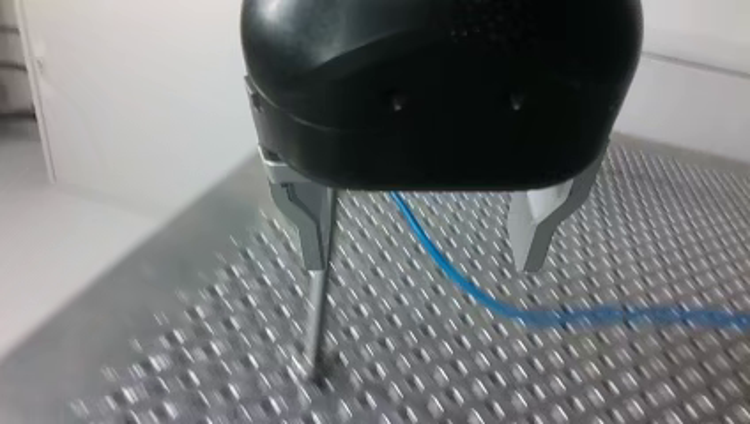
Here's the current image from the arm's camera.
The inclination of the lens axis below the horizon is 30 degrees.
